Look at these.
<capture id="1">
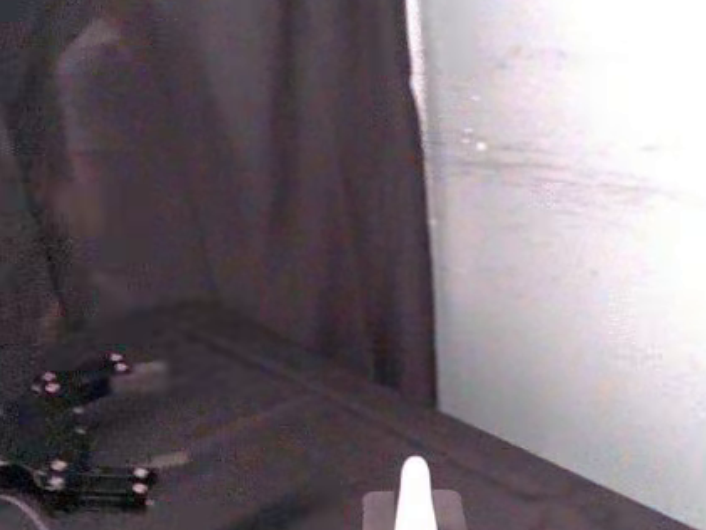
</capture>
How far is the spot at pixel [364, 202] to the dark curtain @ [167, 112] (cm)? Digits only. 28.3
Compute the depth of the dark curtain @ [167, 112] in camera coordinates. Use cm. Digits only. 81.6
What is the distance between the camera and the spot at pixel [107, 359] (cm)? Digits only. 43.0
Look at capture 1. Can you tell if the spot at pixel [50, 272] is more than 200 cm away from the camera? No.
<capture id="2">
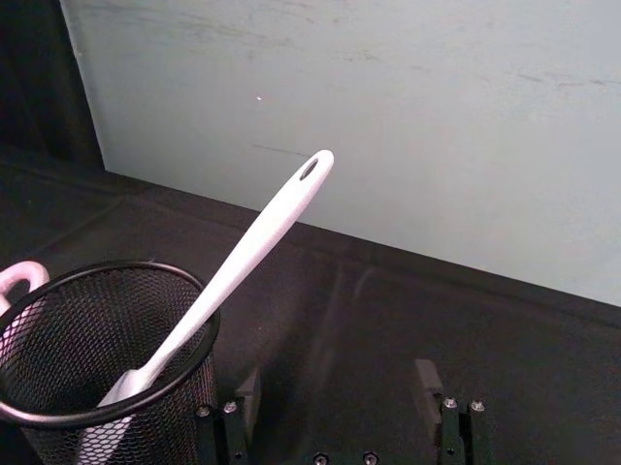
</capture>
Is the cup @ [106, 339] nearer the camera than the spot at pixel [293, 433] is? Yes.
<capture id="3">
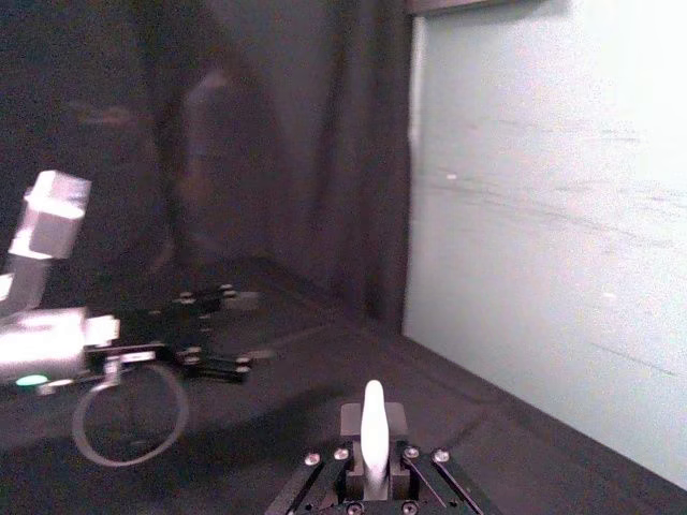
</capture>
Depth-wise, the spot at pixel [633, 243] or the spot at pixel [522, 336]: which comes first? spot at pixel [633, 243]
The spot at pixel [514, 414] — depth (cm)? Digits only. 45.1
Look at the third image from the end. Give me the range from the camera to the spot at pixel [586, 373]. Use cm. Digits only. 81.8
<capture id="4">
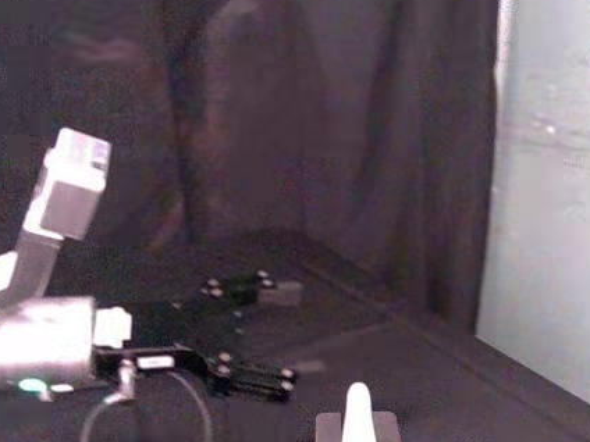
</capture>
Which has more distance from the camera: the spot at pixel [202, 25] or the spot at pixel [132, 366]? spot at pixel [202, 25]
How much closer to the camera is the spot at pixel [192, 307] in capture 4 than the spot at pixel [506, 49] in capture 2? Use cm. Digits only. 13.2
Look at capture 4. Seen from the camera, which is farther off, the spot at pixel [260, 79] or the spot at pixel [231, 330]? spot at pixel [260, 79]
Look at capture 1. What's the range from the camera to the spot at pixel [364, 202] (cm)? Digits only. 91.7
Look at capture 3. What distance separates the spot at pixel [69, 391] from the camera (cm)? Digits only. 47.2
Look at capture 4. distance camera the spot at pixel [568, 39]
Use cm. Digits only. 74.6
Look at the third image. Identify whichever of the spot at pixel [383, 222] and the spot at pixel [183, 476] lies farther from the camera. spot at pixel [383, 222]
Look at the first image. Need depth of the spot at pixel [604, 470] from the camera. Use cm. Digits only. 83.5
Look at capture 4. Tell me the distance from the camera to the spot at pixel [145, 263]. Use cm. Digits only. 80.0
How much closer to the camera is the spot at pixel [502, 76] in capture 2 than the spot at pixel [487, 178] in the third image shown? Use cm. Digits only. 23.8
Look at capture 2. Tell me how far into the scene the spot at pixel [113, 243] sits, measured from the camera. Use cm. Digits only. 36.8
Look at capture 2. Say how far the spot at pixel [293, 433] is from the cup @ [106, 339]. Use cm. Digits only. 12.4
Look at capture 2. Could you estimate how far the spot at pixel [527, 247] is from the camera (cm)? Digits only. 67.0
